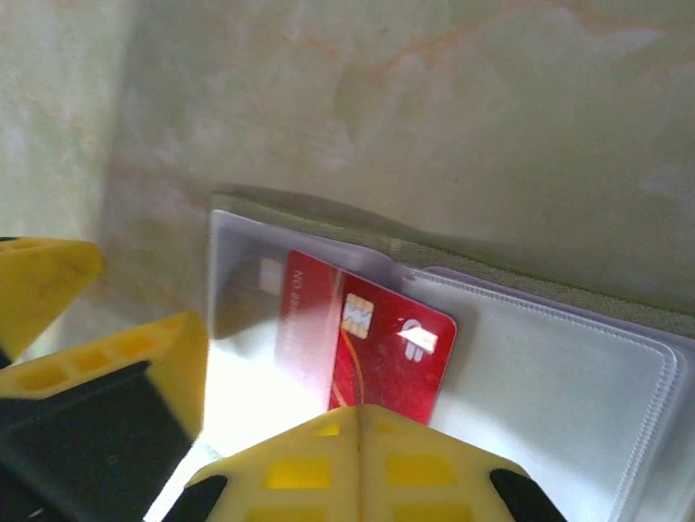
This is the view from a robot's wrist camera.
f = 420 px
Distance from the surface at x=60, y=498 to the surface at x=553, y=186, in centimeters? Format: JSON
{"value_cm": 14.1}

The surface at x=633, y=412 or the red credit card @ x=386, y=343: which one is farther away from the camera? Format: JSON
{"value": "red credit card @ x=386, y=343"}

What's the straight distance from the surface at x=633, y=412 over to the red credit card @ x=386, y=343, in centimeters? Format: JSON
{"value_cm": 6.2}

